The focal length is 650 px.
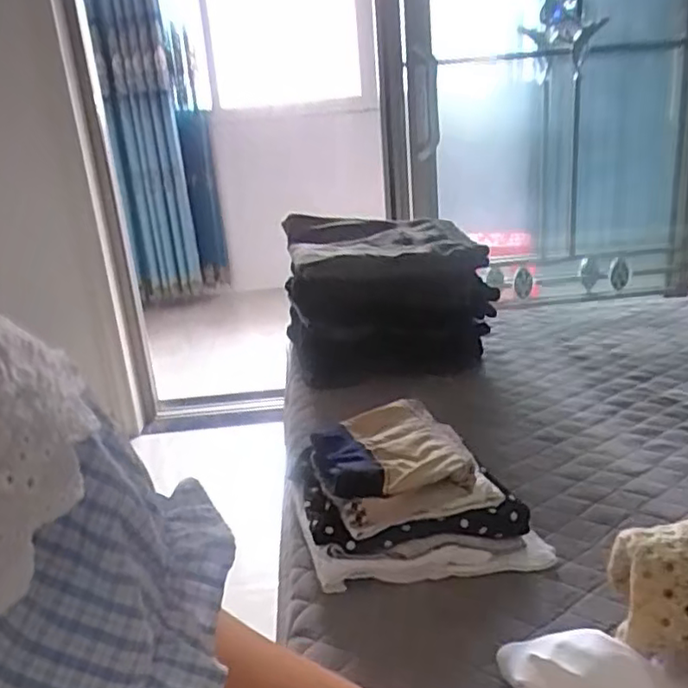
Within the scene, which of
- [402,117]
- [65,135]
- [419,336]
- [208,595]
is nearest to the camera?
[208,595]

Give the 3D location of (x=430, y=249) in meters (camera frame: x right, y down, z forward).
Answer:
(0.156, -0.171, 1.170)

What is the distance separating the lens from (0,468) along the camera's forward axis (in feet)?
0.502

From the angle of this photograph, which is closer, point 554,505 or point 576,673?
point 576,673

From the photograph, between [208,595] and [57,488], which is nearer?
[57,488]

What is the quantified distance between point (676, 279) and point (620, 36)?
0.934m

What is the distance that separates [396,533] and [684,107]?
7.896 feet

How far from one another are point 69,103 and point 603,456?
185.1 centimetres

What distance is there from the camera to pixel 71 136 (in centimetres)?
200.7

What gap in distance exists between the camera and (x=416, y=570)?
67.0 centimetres

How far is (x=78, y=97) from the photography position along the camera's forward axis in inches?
79.00

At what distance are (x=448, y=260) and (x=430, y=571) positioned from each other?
0.639 meters

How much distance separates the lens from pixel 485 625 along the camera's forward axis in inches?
24.64

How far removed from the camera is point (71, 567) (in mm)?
184

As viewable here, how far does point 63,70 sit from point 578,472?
187.6 cm

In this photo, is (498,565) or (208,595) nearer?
(208,595)

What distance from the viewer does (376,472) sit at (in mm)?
700

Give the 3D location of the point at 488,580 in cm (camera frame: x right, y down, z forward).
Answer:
(15.2, 24.7, 68.0)

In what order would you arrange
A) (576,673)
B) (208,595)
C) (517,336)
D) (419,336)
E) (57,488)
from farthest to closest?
(517,336)
(419,336)
(576,673)
(208,595)
(57,488)

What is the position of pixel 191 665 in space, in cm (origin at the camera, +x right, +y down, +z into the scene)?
(-4.9, 10.4, 21.0)

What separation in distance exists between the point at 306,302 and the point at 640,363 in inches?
24.65

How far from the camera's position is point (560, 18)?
6.740ft

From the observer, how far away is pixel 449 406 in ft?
3.472
